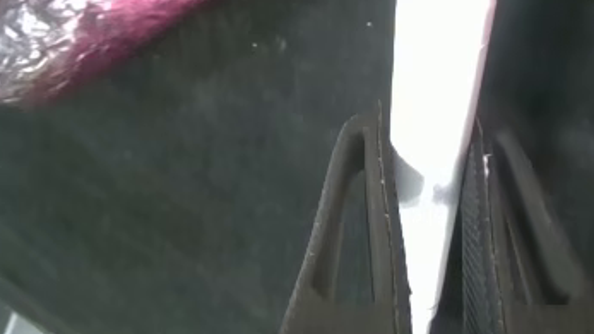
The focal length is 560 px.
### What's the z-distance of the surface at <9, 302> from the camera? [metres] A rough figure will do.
approximately 0.38 metres

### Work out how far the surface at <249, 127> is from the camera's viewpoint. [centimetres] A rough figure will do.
approximately 18 centimetres

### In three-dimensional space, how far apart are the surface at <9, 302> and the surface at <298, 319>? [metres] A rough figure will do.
approximately 0.35 metres

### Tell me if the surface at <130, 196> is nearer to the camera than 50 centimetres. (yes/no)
yes

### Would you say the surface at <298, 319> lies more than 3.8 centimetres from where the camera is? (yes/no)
yes

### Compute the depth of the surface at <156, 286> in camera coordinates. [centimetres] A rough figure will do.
approximately 27 centimetres

